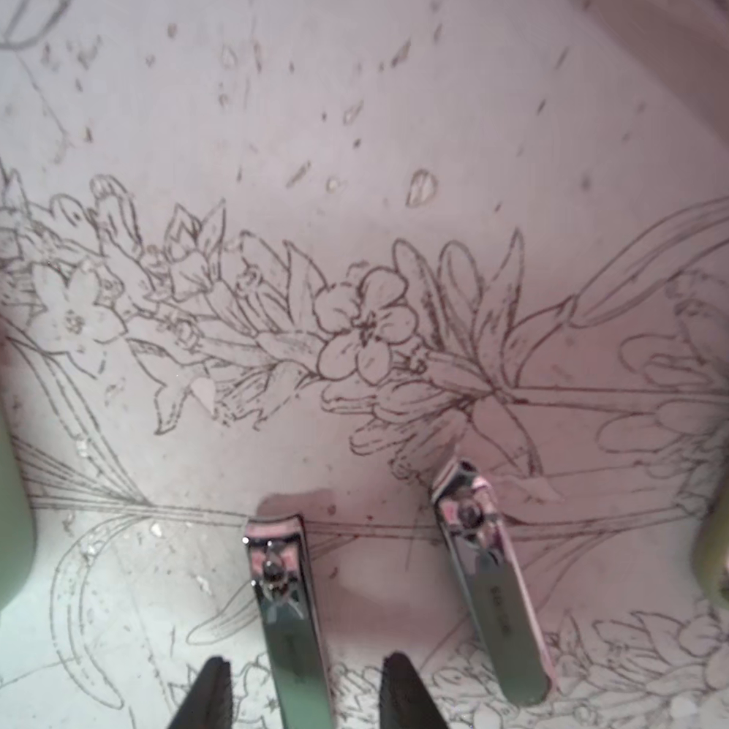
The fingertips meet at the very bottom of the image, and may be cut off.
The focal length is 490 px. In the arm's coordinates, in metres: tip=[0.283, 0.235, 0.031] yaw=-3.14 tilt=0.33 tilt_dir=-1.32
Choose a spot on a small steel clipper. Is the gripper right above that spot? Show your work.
Small steel clipper: at (465, 504)
Spot straight below the gripper: (312, 652)
Offset right in the image ≈ 0.029 m
Offset up in the image ≈ 0.033 m
Image right, in the arm's axes = (cos(yaw), sin(yaw)) = (cos(-3.14), sin(-3.14)) = (-1.000, -0.002)
Image up, in the arm's axes = (-sin(yaw), cos(yaw)) = (0.002, -1.000)
Move = offset right · image right + offset up · image up = 0.029 · (-1.000, -0.002) + 0.033 · (0.002, -1.000) = (-0.029, -0.033) m
New position = tip + move = (0.283, 0.235) + (-0.029, -0.033) = (0.254, 0.202) m
Distance to move = √((-0.029)² + (-0.033)²) = 0.044 m
Lined up (within 0.02 m)? 0.044 ≥ 0.02, so no
